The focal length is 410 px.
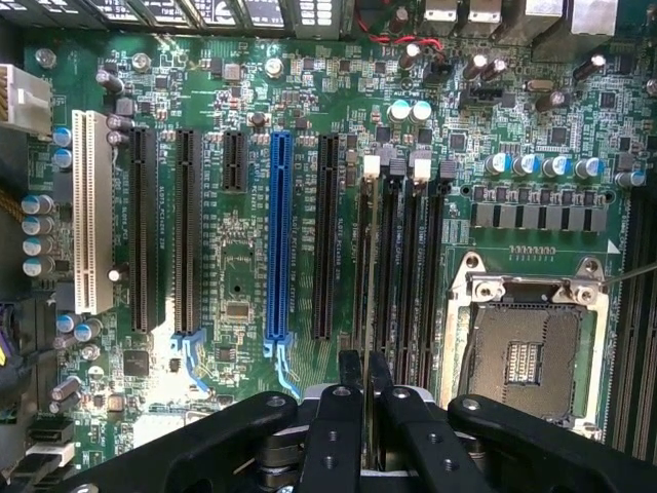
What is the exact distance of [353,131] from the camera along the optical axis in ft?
0.585

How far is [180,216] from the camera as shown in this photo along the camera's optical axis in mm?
175

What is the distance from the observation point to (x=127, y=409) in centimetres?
18.9

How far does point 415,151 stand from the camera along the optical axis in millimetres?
175

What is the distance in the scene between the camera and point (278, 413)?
0.099 m

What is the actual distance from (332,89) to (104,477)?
0.520 feet

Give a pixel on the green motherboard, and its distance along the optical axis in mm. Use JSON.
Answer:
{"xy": [237, 266], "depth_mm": 184}

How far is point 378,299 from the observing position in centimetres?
18.3

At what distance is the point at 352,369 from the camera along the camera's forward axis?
5.38 inches

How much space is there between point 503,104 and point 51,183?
0.668 feet

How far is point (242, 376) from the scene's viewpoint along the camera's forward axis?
0.189m

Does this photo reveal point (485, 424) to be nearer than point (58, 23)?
Yes

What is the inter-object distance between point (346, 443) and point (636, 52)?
206 millimetres

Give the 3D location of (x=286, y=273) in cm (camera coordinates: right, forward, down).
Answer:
(-1.8, 17.8, 1.0)

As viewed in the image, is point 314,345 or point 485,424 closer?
point 485,424

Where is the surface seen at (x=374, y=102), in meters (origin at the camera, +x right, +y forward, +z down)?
(0.020, 0.177, -0.066)

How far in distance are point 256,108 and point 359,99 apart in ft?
0.150

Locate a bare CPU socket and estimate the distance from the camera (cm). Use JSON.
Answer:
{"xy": [525, 348], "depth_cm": 18.7}

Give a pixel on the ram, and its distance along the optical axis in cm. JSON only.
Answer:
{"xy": [370, 268], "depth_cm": 16.9}

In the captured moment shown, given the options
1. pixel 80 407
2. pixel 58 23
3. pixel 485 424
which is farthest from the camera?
pixel 80 407
